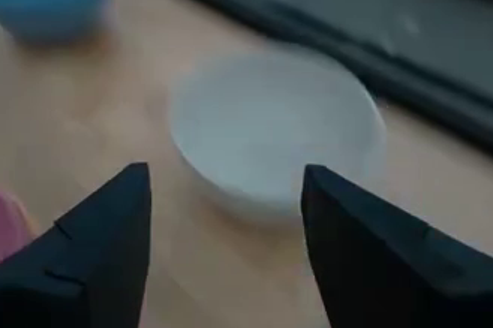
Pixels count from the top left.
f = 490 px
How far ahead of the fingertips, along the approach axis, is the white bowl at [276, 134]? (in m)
Something like 0.293 m.

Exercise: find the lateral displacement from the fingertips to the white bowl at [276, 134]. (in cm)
Close to 7.6 cm right.

